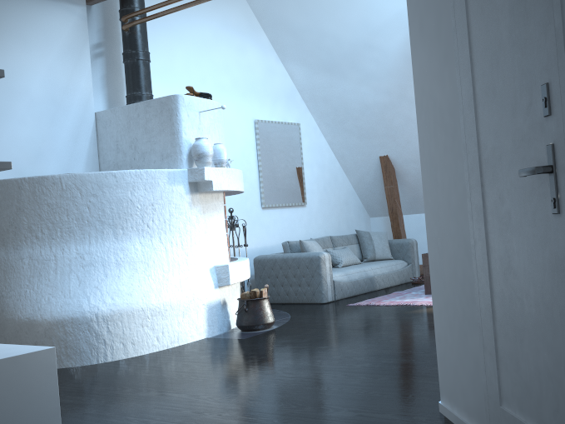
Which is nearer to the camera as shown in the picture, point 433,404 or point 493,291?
point 493,291

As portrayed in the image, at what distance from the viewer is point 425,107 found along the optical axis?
3.55 m

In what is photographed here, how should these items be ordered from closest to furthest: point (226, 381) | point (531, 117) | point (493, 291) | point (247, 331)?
point (531, 117), point (493, 291), point (226, 381), point (247, 331)

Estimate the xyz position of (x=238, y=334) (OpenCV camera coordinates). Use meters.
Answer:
(-0.41, 1.16, 7.03)

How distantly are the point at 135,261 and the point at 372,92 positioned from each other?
489cm

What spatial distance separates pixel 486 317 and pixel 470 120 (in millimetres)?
796

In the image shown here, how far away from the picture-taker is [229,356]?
19.3 feet

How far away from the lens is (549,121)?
86.8 inches

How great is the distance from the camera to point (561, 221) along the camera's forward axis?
7.16ft

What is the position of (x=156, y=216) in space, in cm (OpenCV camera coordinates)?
(-113, 4, 679)

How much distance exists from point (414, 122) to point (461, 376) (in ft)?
23.8

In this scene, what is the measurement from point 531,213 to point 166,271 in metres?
4.71

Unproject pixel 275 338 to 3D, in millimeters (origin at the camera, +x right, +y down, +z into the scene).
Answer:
(-63, 1116, 6542)

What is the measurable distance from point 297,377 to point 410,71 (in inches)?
230

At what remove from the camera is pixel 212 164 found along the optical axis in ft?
24.4

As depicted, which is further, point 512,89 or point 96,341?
point 96,341

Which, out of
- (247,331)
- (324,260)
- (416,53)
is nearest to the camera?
(416,53)

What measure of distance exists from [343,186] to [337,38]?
2570 mm

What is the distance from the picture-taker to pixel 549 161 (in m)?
2.21

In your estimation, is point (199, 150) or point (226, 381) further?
point (199, 150)

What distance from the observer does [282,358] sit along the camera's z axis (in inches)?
219

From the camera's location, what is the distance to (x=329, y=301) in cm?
885

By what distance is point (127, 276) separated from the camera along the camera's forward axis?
646 centimetres
